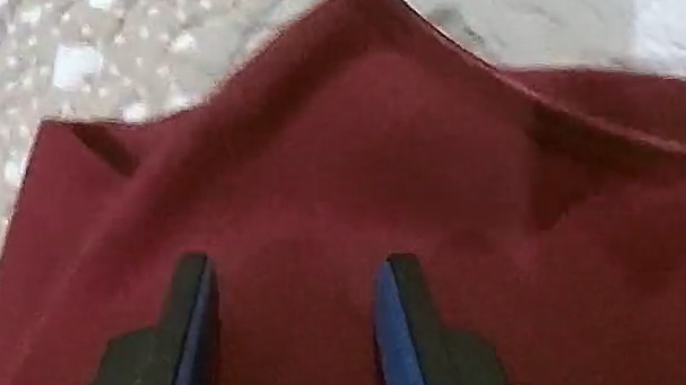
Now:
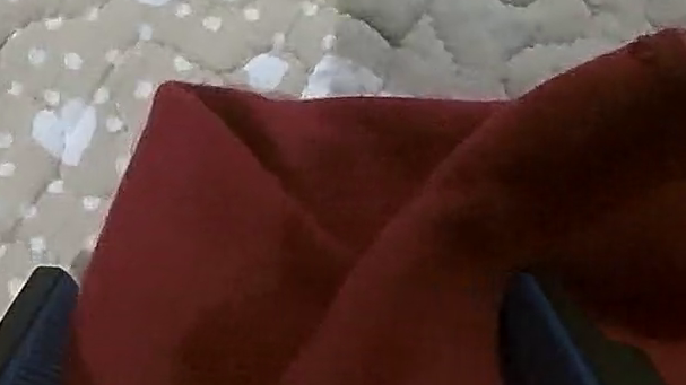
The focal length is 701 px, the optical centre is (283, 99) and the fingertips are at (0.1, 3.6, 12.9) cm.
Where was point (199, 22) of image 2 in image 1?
[96, 92]
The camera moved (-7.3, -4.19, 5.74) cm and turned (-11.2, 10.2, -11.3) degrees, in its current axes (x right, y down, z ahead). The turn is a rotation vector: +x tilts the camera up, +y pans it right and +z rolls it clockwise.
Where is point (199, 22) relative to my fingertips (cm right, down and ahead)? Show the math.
Same point in image 1: (96, 92)
Lens distortion: small
With the camera's turn undone = (96, 92) rotated by (11.2, -10.2, 11.3) degrees = (-33, -105)
Disparity in x = -33 - 199 = -232 px
Pixels from centre = -33 - 283 = -316 px
Depth = (focal length * move right - pixels from centre * move ahead) / disparity = (701 * (-7.3) - (-316) * 5.74) / (-232) = (-5117.3 - (-1813.84)) / (-232) = -3303.46 / (-232) = 14.2 cm
Right of the camera = (x - centre x) * depth / focal length = (199 - 283) * 14.2 / 701 = -1.7 cm
Down from the camera = (y - centre y) * depth / focal length = (22 - 99) * 14.2 / 701 = -1.6 cm
Offset = (right, down, depth) - fingertips = (-1.7, -1.6, 14.2) - (0.1, 3.6, 12.9) = (-1.8, -5.2, 1.3) cm
Would closing now pinch that exact spot? no
